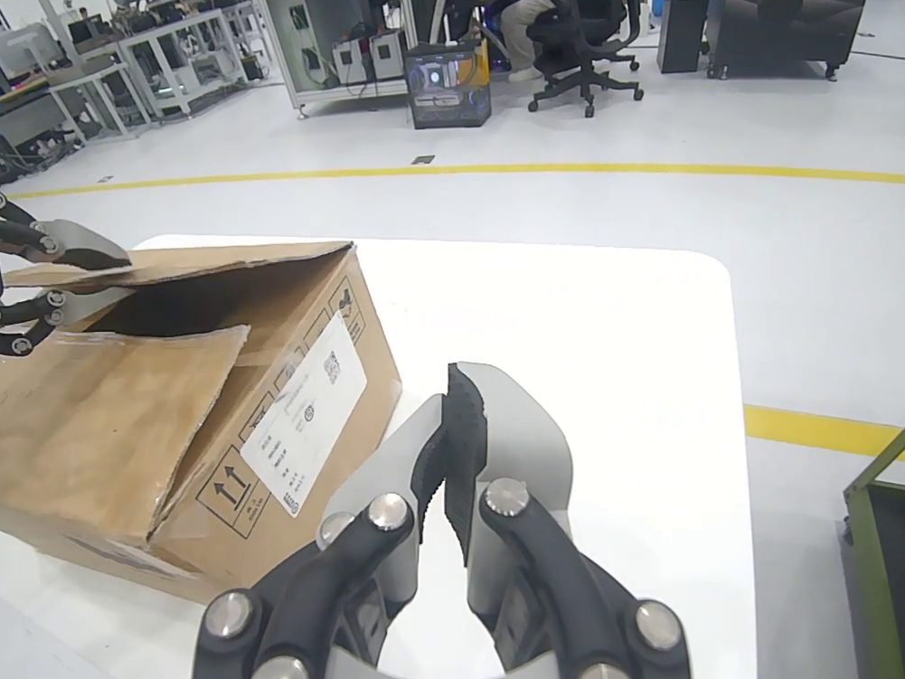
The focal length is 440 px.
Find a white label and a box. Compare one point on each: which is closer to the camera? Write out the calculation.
White label: at (290, 445), depth ≈ 27.7 cm
Box: at (101, 448), depth ≈ 21.9 cm
Comparison: 21.9 < 27.7
Closer to the camera: box
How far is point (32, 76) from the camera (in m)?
3.78
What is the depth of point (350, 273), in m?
0.31
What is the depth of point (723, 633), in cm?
26.1
